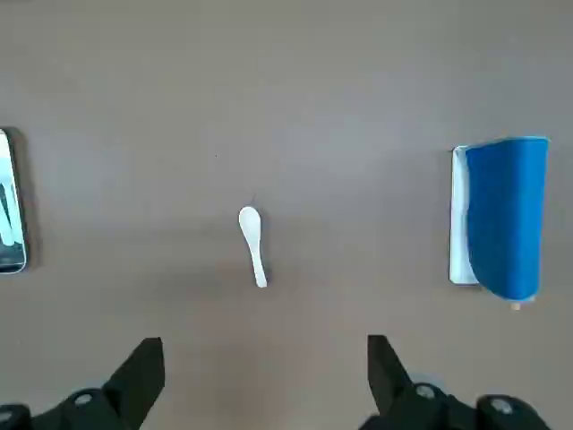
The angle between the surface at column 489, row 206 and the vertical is 3°.
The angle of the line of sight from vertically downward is 6°.
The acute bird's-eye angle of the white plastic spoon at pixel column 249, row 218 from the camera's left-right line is 86°.
